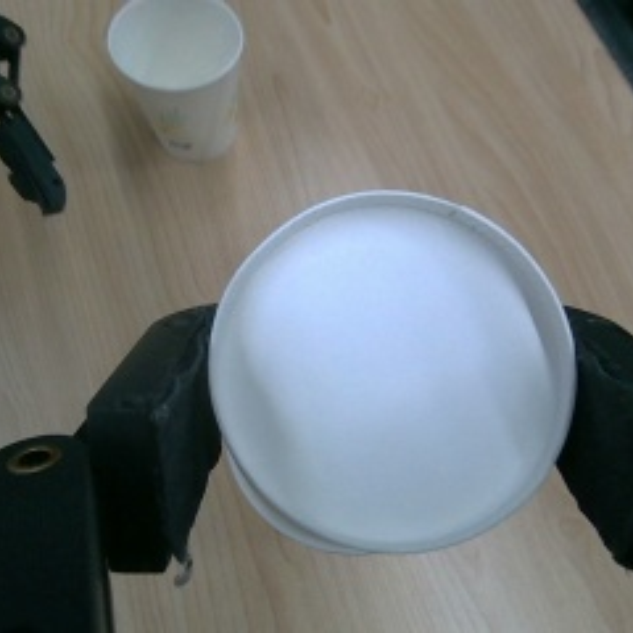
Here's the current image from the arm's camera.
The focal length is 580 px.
Prompt: Hey, how wide's the white paper cup seen at x=391, y=370? Roughly is fine.
Response: Best guess: 5 centimetres.

